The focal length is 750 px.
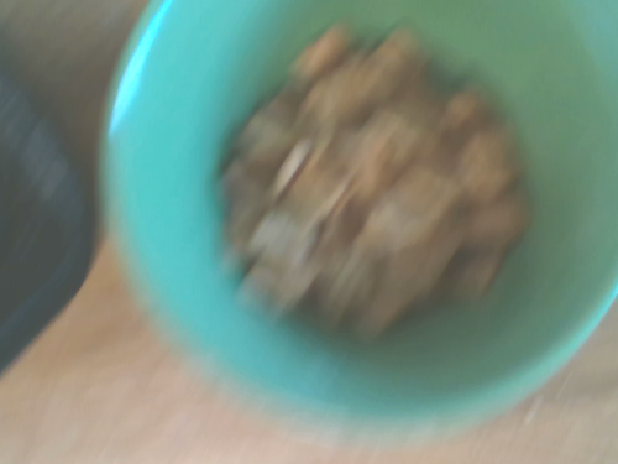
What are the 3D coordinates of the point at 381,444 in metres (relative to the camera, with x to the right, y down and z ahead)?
(0.026, 0.076, 0.273)

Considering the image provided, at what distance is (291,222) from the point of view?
0.828 feet

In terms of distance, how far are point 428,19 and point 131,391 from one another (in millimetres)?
171

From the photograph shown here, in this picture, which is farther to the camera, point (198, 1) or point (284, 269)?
point (284, 269)

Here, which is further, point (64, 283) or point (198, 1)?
point (64, 283)

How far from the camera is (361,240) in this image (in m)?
0.256

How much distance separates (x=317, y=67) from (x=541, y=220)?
3.66 inches

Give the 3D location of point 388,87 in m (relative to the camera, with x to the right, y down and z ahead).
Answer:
(0.028, -0.051, 0.265)

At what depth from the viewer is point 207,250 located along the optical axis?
247mm

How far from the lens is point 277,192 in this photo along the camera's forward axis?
255mm

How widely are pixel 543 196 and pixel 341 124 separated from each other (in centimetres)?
7.1

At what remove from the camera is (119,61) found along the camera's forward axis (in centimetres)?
29.1

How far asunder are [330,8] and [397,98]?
39mm

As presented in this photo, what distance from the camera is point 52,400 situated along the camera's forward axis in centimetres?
28.1

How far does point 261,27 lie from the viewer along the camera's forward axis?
0.241 metres

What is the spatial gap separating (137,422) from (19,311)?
0.060 metres

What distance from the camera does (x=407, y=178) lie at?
257 mm

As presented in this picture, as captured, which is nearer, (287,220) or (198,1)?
(198,1)

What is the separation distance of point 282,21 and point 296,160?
0.151ft

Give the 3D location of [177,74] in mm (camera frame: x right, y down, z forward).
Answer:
(-40, -47, 223)

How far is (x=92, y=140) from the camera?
11.38 inches
